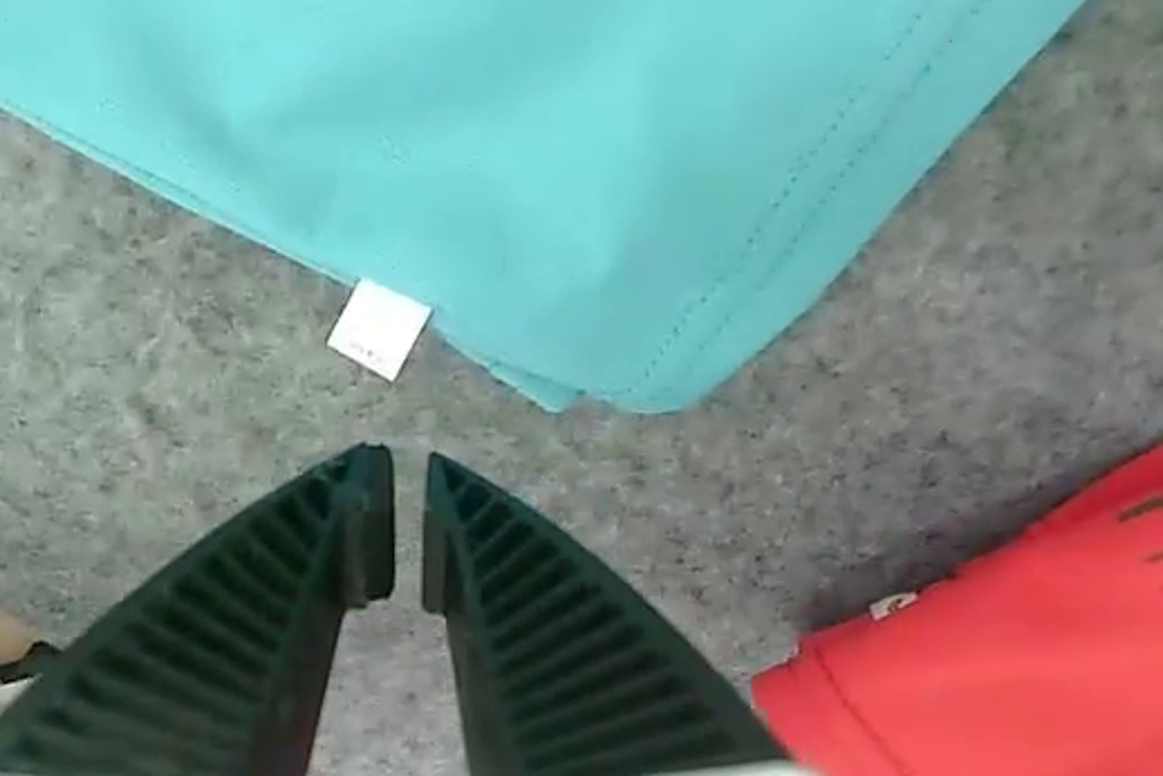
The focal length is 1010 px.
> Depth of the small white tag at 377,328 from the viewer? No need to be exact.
20 cm
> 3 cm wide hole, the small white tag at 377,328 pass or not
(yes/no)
yes
